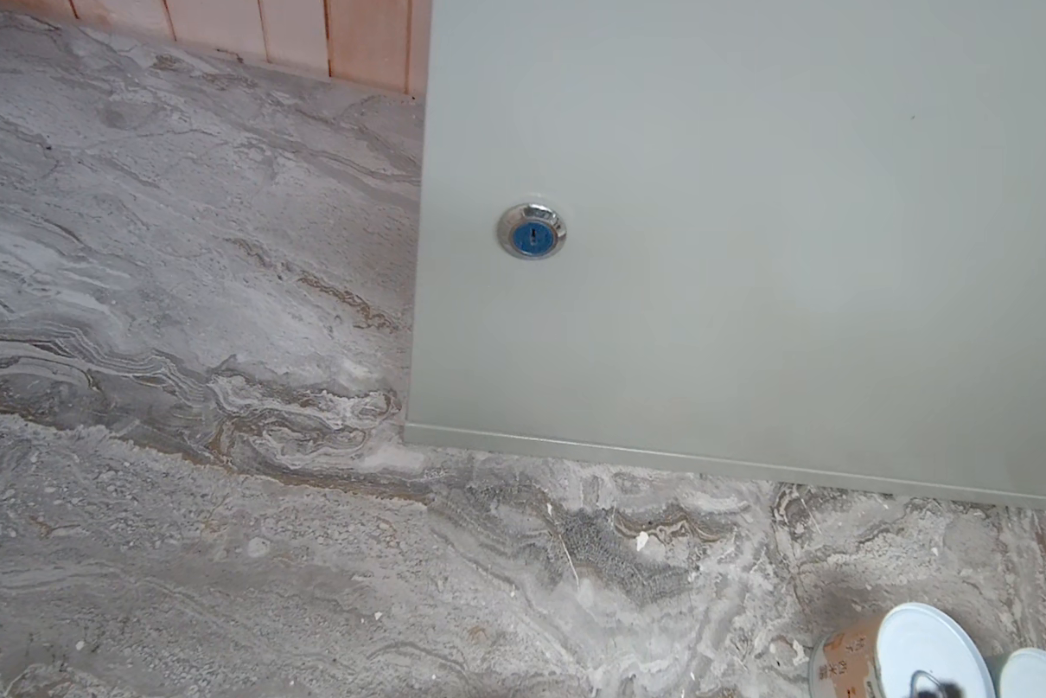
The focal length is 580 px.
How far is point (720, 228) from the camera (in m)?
0.23
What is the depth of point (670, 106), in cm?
19.0
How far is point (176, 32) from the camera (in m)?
0.48
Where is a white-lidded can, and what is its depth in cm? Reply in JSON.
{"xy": [907, 651], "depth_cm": 31.9}
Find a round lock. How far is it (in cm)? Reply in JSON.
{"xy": [532, 229], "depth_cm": 22.4}
